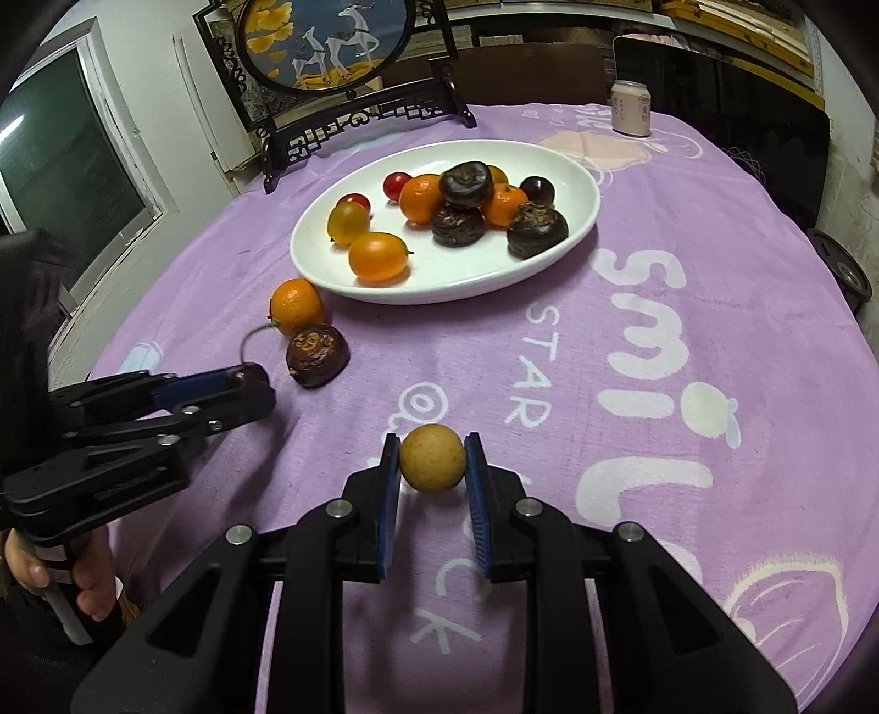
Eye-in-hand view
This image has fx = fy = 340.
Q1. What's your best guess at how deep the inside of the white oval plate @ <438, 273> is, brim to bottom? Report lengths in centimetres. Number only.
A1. 2.8

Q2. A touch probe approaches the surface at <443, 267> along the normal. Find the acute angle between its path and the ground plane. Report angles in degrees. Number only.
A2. 89

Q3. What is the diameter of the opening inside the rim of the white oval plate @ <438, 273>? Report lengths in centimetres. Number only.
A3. 24.8

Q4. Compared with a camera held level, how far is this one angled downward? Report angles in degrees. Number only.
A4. 51

